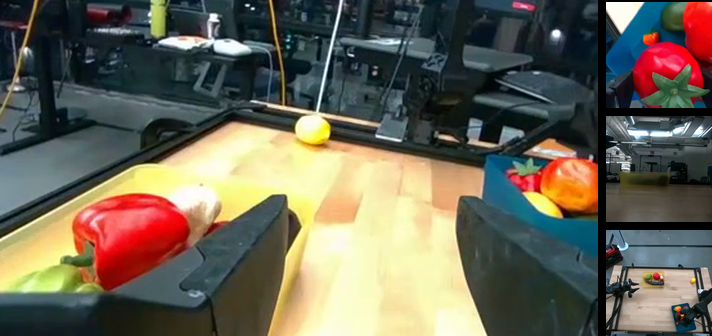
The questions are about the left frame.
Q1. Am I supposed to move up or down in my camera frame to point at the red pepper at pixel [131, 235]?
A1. Down

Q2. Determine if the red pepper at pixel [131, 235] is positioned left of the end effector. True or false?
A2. True

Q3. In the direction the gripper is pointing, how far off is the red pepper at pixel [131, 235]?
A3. 0.163 m

